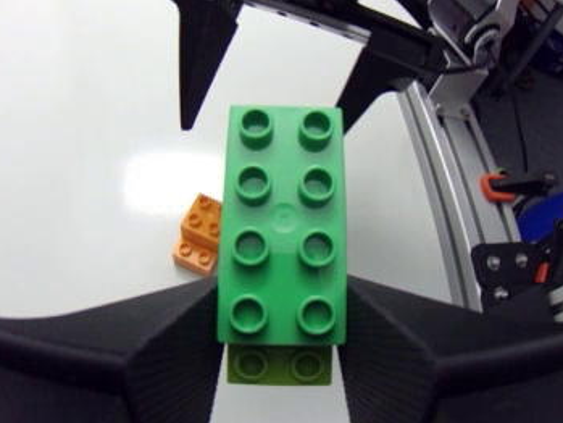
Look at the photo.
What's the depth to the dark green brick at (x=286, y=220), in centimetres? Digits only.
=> 9.4
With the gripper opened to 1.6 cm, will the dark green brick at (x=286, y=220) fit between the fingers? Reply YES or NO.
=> NO
